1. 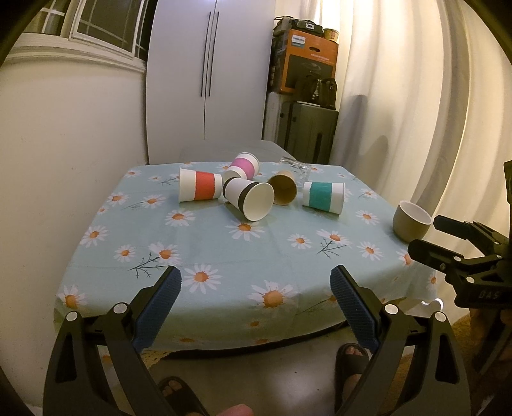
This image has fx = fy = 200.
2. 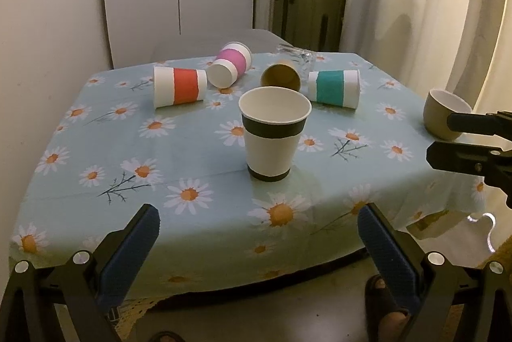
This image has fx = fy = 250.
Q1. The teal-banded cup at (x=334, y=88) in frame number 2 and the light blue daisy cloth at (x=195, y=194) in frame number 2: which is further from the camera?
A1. the teal-banded cup

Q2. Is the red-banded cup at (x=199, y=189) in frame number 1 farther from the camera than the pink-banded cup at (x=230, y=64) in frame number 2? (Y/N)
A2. N

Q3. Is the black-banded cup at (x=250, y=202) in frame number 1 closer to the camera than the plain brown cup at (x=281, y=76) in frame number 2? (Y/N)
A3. Y

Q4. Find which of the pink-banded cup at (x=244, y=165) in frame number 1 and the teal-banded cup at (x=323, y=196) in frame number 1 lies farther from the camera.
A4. the pink-banded cup

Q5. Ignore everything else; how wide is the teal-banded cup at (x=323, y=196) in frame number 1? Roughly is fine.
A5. ~6 cm

